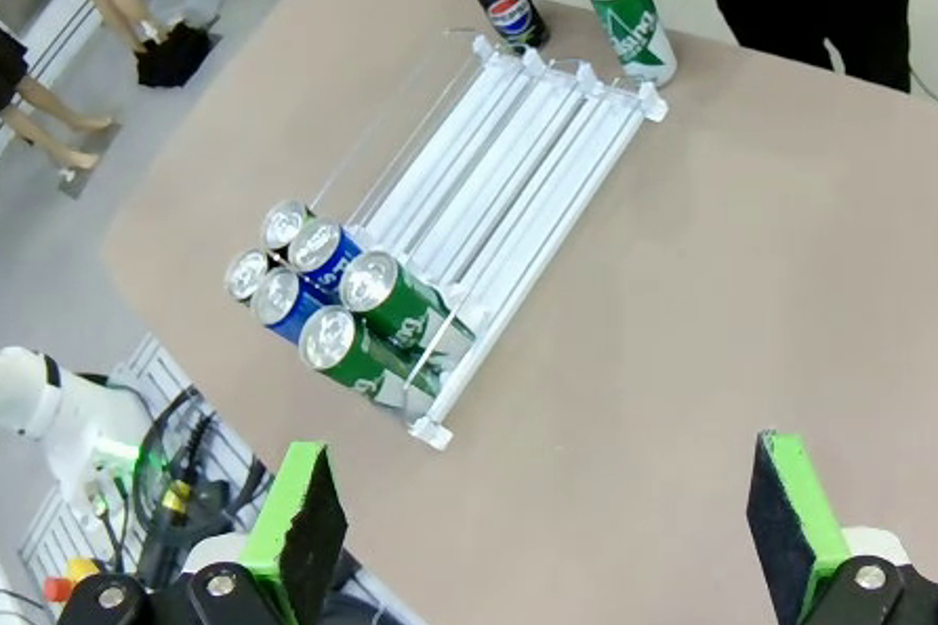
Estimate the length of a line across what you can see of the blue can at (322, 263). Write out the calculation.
True span ≈ 5.4 cm
Edges: (304, 281), (351, 235)
Span in pixels = √((351 − 304)² + (281 − 235)²) = 66 px
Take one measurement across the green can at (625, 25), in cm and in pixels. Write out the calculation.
True span ≈ 4.8 cm
Edges: (609, 34), (656, 11)
Span in pixels = √((656 − 609)² + (34 − 11)²) = 52 px
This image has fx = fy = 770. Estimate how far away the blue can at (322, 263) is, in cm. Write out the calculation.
Distance from the camera = focal length × true span ÷ span in pixels = 770 × 5.4 ÷ 66 = 63.0 cm
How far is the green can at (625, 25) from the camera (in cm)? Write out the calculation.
Distance from the camera = focal length × true span ÷ span in pixels = 770 × 4.8 ÷ 52 = 71.1 cm
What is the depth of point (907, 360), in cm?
52.3
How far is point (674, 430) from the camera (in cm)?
56.7
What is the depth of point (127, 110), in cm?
310.9
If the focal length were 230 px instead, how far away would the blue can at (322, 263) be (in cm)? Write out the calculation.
Distance from the camera = focal length × true span ÷ span in pixels = 230 × 5.4 ÷ 66 = 18.8 cm
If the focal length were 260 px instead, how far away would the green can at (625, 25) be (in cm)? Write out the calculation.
Distance from the camera = focal length × true span ÷ span in pixels = 260 × 4.8 ÷ 52 = 24.0 cm
